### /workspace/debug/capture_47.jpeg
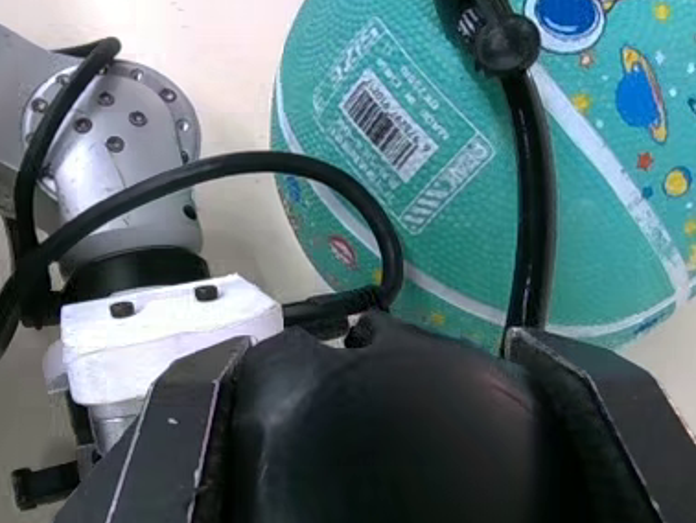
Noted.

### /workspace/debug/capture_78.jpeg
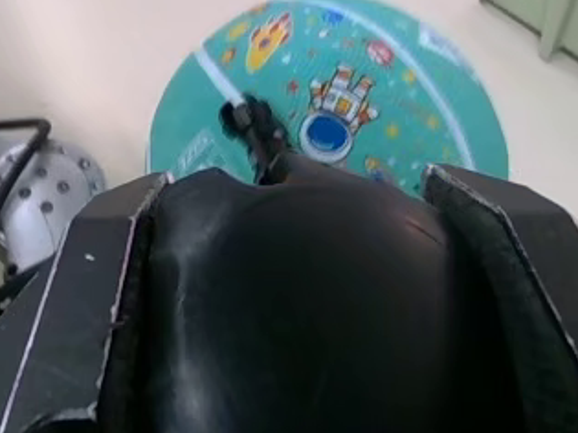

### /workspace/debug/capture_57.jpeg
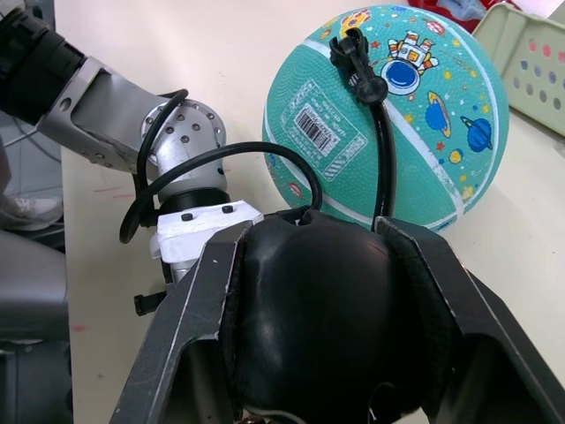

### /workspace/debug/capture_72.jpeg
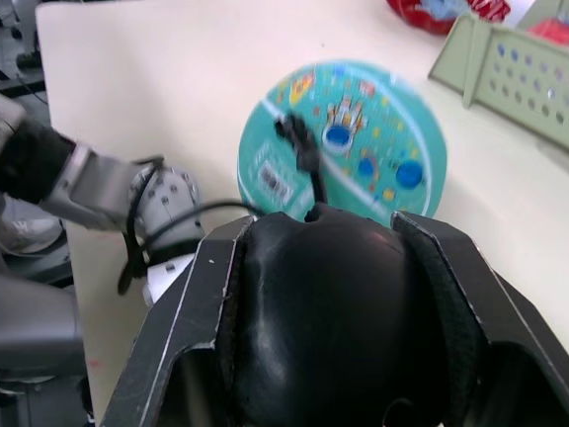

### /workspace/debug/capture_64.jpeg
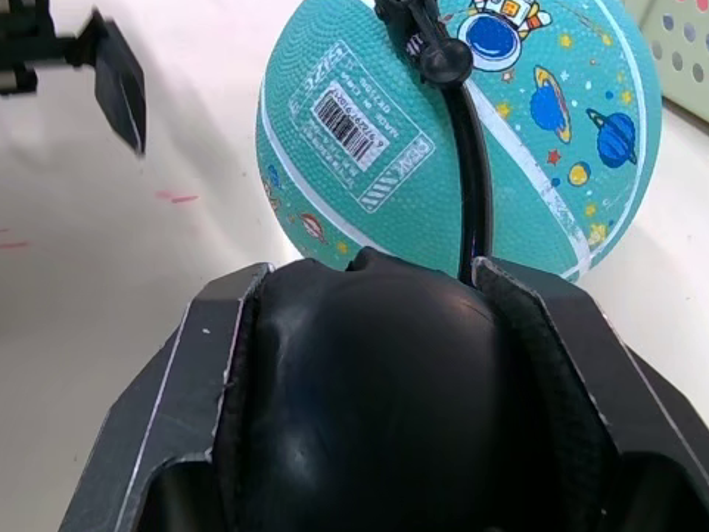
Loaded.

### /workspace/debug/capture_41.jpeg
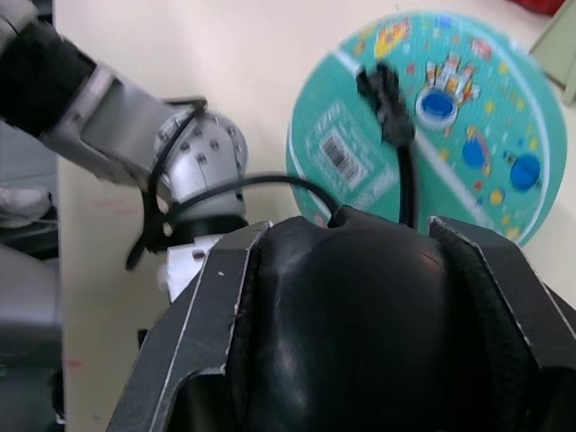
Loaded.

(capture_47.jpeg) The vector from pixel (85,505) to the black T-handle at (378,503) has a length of 2.6cm.
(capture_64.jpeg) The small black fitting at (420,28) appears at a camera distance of 17.6cm.
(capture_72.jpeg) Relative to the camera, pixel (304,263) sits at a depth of 7.0cm.
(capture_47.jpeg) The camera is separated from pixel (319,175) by 21.7cm.
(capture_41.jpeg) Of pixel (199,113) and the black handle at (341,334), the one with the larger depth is pixel (199,113).
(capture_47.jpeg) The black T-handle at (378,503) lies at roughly 6.4cm from the camera.
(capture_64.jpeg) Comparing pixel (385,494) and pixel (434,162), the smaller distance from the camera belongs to pixel (385,494).
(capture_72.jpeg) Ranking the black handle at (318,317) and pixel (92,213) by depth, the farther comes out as pixel (92,213).
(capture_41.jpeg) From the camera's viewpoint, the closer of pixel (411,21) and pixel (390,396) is pixel (390,396).
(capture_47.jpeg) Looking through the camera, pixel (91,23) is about 39.7cm away.
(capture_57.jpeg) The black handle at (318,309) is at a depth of 6.5cm.
